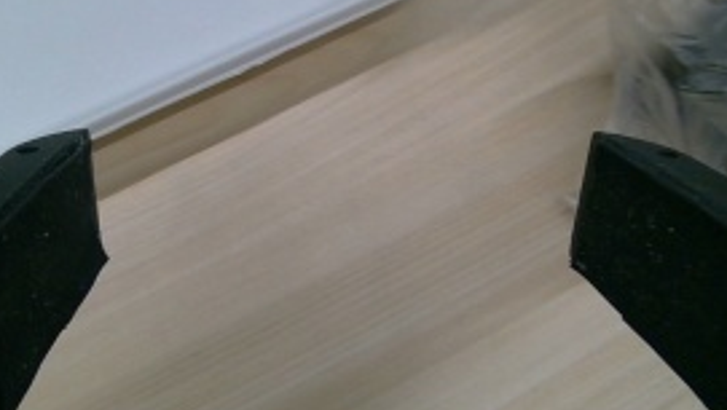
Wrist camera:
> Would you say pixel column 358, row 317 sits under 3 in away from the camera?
No
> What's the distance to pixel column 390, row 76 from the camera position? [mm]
214
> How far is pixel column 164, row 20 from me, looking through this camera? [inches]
8
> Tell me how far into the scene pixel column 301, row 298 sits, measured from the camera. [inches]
7
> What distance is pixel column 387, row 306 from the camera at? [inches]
7
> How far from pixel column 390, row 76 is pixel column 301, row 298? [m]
0.09
